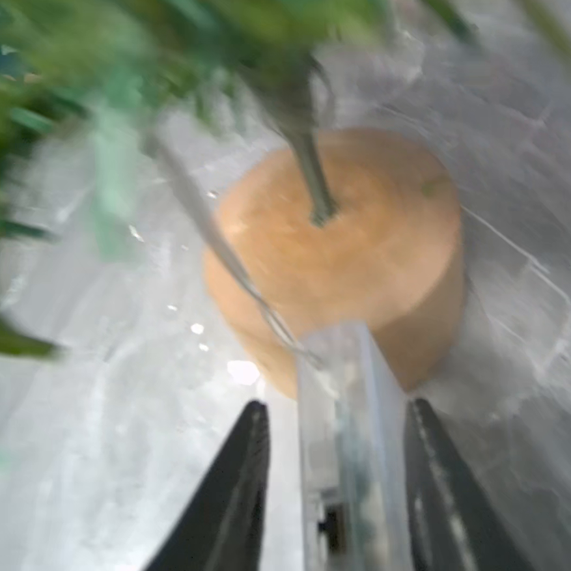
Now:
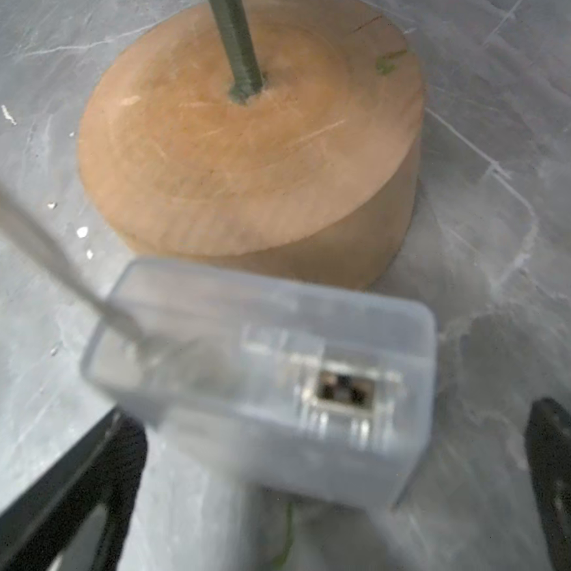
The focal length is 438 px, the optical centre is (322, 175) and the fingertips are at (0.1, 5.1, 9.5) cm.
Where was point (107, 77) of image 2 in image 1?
[219, 209]
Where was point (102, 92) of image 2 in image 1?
[215, 220]
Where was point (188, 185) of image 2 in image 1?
[284, 294]
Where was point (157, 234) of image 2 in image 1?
[266, 332]
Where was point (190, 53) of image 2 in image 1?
[279, 188]
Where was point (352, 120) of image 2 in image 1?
[405, 236]
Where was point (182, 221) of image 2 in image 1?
[282, 321]
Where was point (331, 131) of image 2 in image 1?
[388, 247]
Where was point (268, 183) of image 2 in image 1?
[343, 290]
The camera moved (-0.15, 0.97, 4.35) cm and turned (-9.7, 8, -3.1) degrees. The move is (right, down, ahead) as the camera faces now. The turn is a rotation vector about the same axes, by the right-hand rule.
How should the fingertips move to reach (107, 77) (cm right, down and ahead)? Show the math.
In image 1: (219, 209)
Lens distortion: small, but non-square pixels can throw off triangulation
Depth ≈ 14.9 cm
Right of the camera ≈ -7.4 cm
Down from the camera ≈ -3.1 cm
Offset = (right, down, depth) − fingertips = (-7.4, -3.1, 14.9) − (0.1, 5.1, 9.5) = (-7.5, -8.2, 5.4) cm
Would the fingertips close on that exact spot? no
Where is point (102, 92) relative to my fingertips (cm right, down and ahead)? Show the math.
In image 1: (215, 220)
Lens distortion: small, but non-square pixels can throw off triangulation
Depth ≈ 14.6 cm
Right of the camera ≈ -7.4 cm
Down from the camera ≈ -2.6 cm
Offset = (right, down, depth) − fingertips = (-7.4, -2.6, 14.6) − (0.1, 5.1, 9.5) = (-7.5, -7.7, 5.1) cm
Would the fingertips close on that exact spot? no
